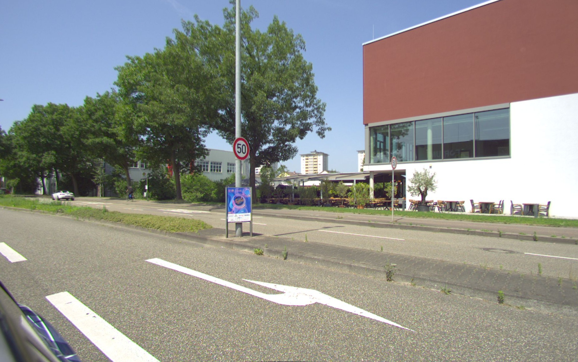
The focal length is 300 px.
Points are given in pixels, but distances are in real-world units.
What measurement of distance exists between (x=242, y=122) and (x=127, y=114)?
10.3 m

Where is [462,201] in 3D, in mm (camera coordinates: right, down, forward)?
(12686, 1480, 21376)

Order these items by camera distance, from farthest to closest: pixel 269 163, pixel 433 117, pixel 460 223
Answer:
pixel 269 163
pixel 433 117
pixel 460 223

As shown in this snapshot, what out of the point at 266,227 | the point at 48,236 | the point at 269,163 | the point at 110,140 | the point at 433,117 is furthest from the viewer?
the point at 110,140

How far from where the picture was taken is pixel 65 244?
25.7 ft

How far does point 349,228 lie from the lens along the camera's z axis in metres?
12.6

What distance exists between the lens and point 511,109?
19.8m

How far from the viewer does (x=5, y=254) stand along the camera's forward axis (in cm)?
672

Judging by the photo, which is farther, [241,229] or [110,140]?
[110,140]

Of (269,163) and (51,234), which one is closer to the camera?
(51,234)

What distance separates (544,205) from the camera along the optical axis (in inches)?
706

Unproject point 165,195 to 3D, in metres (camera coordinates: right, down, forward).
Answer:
(-17.63, 2.17, 44.50)

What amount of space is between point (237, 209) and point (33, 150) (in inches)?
1836

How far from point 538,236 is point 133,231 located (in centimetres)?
1346

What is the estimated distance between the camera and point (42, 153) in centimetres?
5249

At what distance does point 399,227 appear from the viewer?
13040mm

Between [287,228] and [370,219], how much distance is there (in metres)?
5.28

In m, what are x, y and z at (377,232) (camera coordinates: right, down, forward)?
(3.50, 1.91, 11.34)

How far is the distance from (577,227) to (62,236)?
59.7 ft

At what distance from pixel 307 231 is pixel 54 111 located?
61718mm

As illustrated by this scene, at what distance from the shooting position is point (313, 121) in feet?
73.1

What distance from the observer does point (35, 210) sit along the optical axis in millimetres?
18081

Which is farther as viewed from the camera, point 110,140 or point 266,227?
point 110,140
